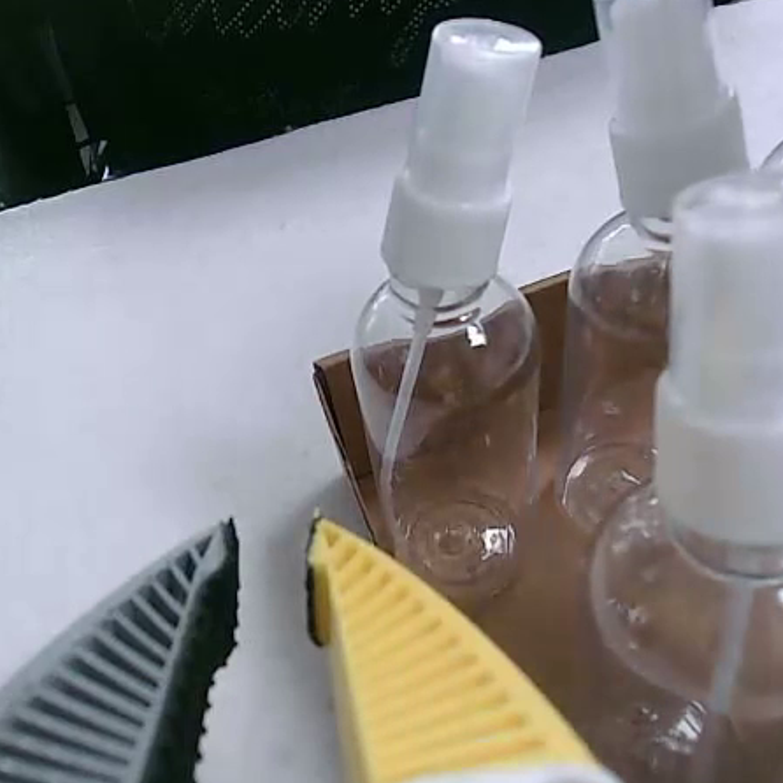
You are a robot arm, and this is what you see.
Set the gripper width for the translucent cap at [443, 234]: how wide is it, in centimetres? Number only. 1.8
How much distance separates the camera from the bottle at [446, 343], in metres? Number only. 0.161
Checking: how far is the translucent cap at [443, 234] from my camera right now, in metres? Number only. 0.142
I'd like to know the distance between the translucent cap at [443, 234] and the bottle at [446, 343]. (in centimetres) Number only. 2.6
